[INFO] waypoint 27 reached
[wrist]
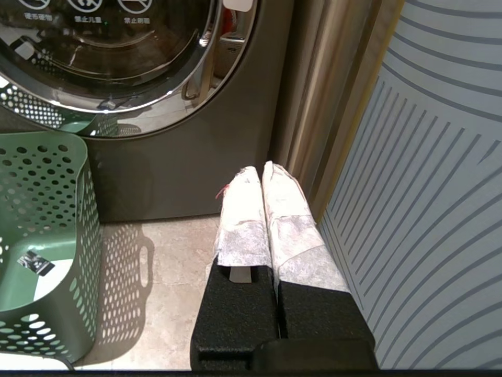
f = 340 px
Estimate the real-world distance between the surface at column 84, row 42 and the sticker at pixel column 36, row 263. 0.528 meters.
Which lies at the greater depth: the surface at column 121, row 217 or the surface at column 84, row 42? The surface at column 121, row 217.
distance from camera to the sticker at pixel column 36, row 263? 0.765 meters.
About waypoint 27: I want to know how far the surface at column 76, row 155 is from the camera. 0.670 meters.
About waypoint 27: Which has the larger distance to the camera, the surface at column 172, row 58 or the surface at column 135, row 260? The surface at column 135, row 260.
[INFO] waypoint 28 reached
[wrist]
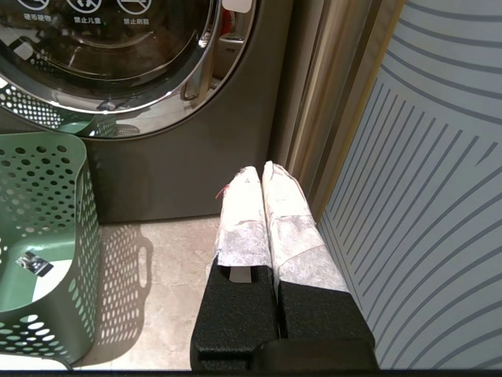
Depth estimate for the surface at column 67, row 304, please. 0.506 meters.
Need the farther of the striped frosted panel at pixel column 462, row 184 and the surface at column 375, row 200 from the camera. The surface at column 375, row 200.
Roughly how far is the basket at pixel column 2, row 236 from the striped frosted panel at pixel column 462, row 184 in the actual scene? 0.883 meters.
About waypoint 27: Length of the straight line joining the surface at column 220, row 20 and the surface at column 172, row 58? 0.107 meters.
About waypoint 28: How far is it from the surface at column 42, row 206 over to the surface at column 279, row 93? 0.591 meters.
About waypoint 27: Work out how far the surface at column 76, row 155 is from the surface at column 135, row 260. 0.290 meters.
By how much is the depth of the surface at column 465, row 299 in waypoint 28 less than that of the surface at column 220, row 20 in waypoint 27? 0.339 meters.
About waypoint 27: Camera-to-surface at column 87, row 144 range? 0.679 meters.
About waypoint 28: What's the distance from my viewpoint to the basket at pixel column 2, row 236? 0.739 meters.
